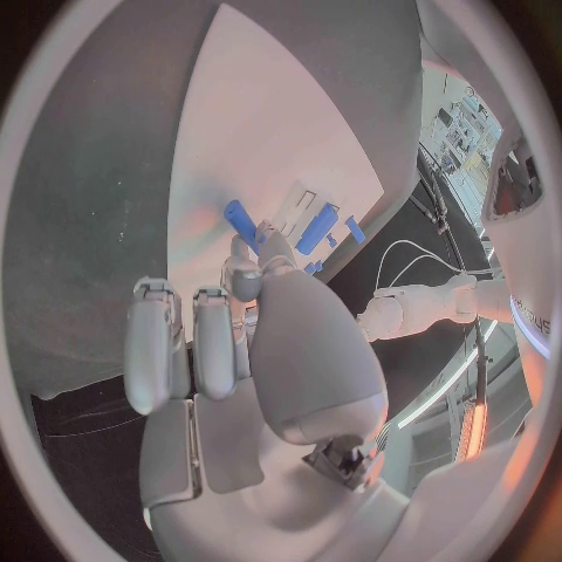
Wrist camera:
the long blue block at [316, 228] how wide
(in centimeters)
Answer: About 2.7 centimeters.
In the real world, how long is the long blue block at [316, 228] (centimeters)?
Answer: 6.4 centimeters or so.
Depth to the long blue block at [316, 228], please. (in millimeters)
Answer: Approximately 185 millimeters.
